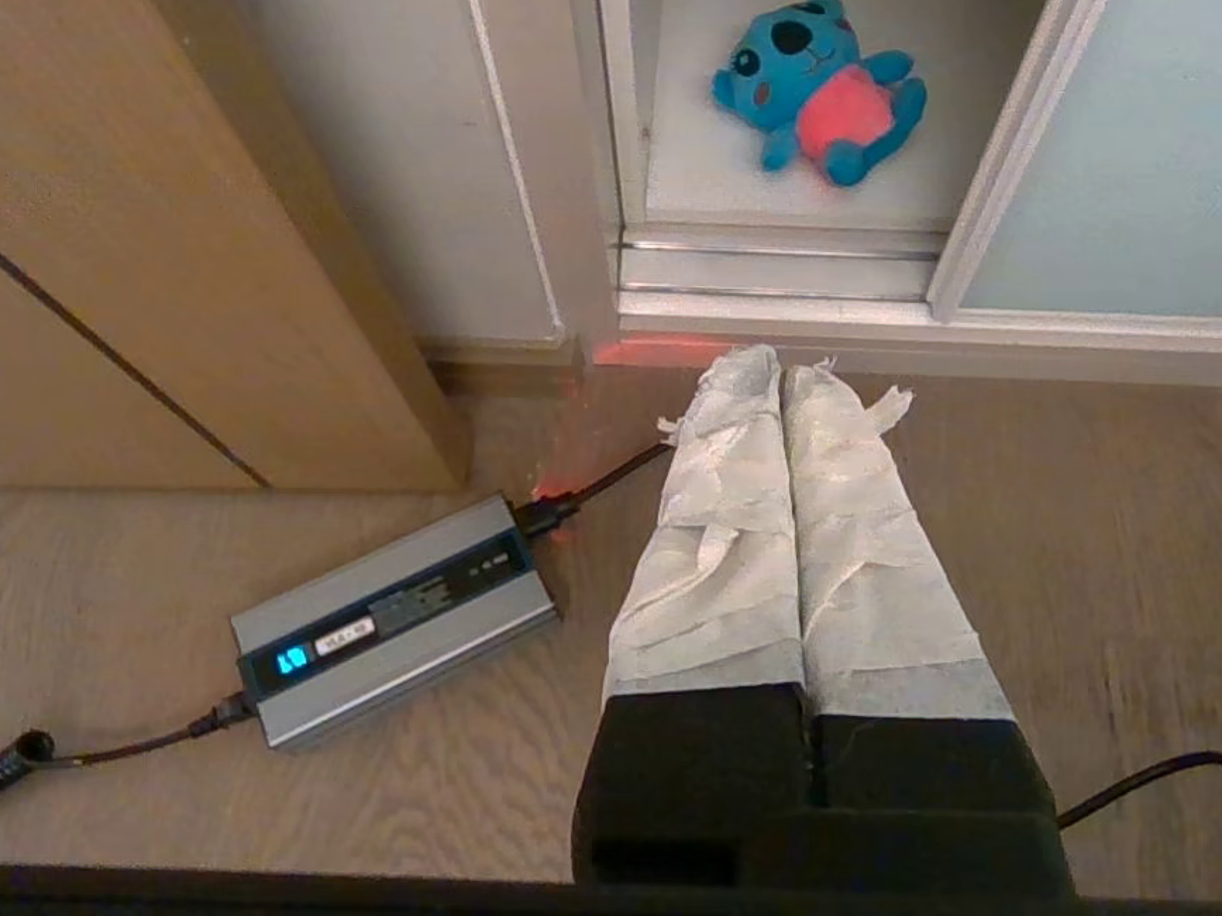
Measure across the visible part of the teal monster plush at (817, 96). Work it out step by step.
Actual span ≈ 16.0 cm
Edge pixels: (744, 37), (887, 154)
Span in pixels = √((887 − 744)² + (154 − 37)²) = 185 px
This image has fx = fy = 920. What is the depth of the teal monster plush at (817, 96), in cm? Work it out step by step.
Distance = focal length × actual span / span in pixels = 920 × 16.0 / 185 = 79.6 cm
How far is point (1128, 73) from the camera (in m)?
0.528
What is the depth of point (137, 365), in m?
0.560
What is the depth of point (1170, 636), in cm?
72.2
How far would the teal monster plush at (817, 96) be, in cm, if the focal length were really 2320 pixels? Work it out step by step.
Distance = focal length × actual span / span in pixels = 2320 × 16.0 / 185 = 200.6 cm
